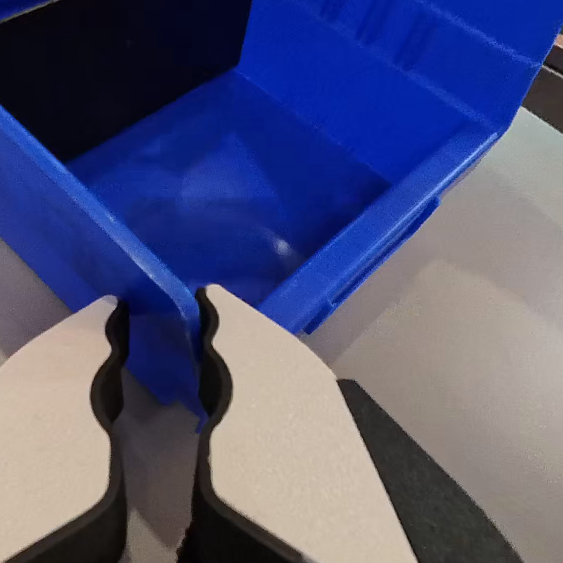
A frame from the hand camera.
Would pixel <75, 330> be farther from the viewpoint than pixel <542, 159>?

No.

Tell me the distance from the viewpoint to pixel <32, 49>. No need to be exact.

0.18 meters.

What's the depth to pixel <64, 539>? No need to be exact.

0.06 meters.

how far away is pixel <351, 513> from the camera in this shot
No need to be exact.

0.07 meters.

